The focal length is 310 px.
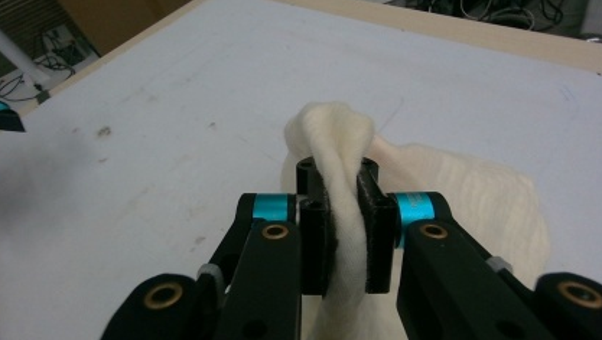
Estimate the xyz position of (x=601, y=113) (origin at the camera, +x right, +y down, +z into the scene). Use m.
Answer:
(0.247, -0.047, 0.257)

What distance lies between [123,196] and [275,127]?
0.171m

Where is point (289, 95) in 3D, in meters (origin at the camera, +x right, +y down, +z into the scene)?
(-0.013, -0.085, 0.360)

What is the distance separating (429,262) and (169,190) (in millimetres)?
294

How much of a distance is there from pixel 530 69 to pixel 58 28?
2275mm

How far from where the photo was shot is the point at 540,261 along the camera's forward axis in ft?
0.643

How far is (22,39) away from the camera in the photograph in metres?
1.739

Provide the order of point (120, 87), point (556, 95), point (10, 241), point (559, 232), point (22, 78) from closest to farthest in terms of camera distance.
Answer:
point (559, 232) → point (556, 95) → point (10, 241) → point (120, 87) → point (22, 78)

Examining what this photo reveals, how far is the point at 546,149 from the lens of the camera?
0.248m

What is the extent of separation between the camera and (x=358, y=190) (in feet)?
0.309

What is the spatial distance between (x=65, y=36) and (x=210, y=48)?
189.7 centimetres

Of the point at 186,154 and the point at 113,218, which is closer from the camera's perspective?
the point at 113,218

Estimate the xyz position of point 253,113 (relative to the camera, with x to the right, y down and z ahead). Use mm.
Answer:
(-54, -65, 355)

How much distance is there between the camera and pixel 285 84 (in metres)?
0.375

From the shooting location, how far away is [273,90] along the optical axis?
0.373 meters

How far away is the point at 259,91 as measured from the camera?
0.378 m

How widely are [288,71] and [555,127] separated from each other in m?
0.277

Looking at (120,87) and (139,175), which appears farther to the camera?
(120,87)

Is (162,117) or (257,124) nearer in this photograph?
(257,124)

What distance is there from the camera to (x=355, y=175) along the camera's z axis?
104 millimetres

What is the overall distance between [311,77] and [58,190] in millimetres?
314

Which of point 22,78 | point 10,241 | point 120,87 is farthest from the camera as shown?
point 22,78

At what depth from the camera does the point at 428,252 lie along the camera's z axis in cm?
6.3
